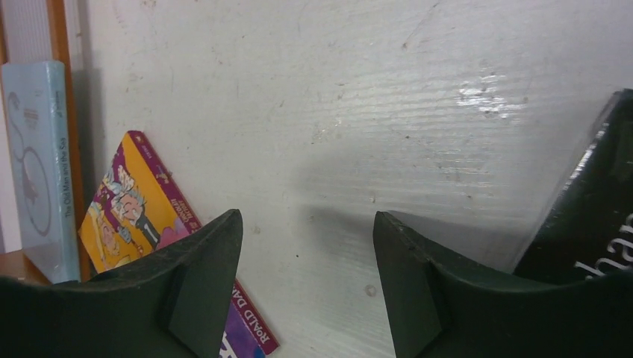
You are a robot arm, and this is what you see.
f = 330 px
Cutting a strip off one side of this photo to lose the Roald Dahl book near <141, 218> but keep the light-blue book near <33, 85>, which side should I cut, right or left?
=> right
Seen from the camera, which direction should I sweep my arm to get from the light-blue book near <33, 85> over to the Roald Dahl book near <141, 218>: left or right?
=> right
